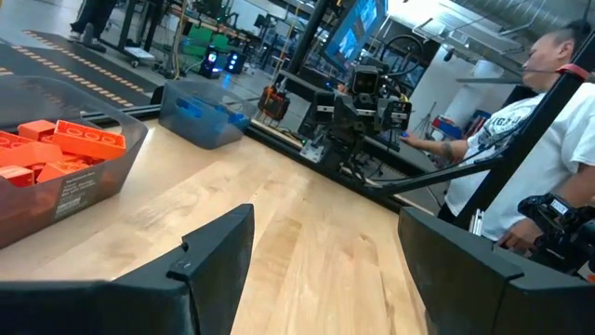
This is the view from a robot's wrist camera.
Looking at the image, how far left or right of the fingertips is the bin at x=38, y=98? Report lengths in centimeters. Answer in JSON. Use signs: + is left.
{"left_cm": 31.1}
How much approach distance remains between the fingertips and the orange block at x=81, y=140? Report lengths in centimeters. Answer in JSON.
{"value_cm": 22.2}
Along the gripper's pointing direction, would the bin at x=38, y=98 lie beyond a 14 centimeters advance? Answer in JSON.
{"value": true}
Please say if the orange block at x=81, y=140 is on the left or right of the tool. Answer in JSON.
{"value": "left"}
